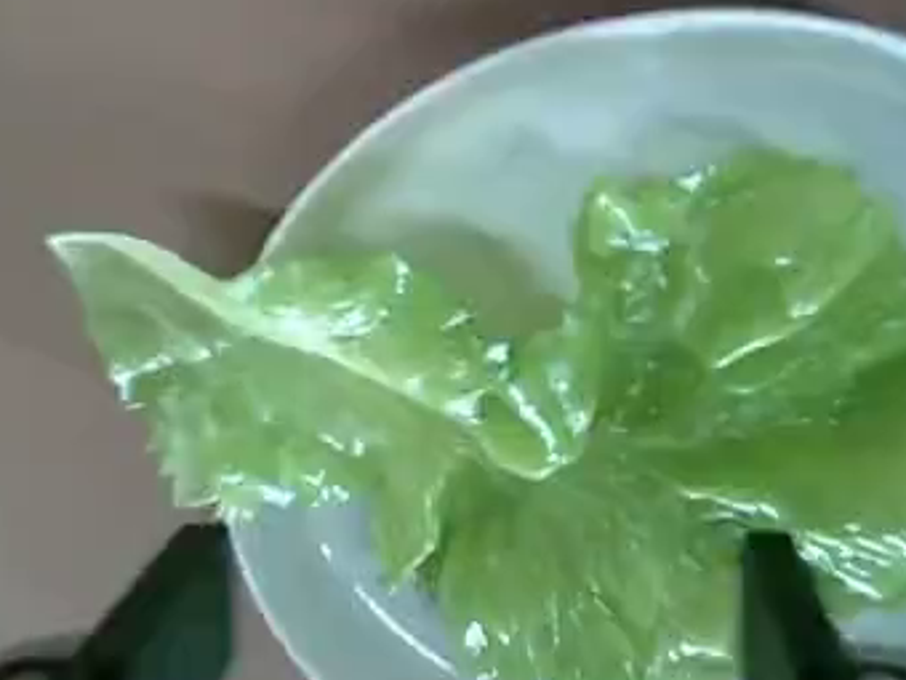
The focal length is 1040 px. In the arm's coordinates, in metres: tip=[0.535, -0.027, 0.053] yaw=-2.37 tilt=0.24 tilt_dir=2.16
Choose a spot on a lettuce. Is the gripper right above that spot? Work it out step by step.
Lettuce: pixel (744, 369)
Where the gripper would land: (510, 436)
Offset right in the image ≈ 0.042 m
Offset up in the image ≈ 0.010 m
Image right, in the arm's axes = (cos(yaw), sin(yaw)) = (cos(-2.37), sin(-2.37)) = (-0.717, -0.697)
Image up, in the arm's axes = (-sin(yaw), cos(yaw)) = (0.697, -0.717)
Move = offset right · image right + offset up · image up = 0.042 · (-0.717, -0.697) + 0.010 · (0.697, -0.717) = (-0.023, -0.036) m
New position = tip + move = (0.535, -0.027) + (-0.023, -0.036) = (0.512, -0.063) m
Length of the move = √((-0.023)² + (-0.036)²) = 0.043 m
Lined up (within 0.02 m)? 0.043 ≥ 0.02, so no
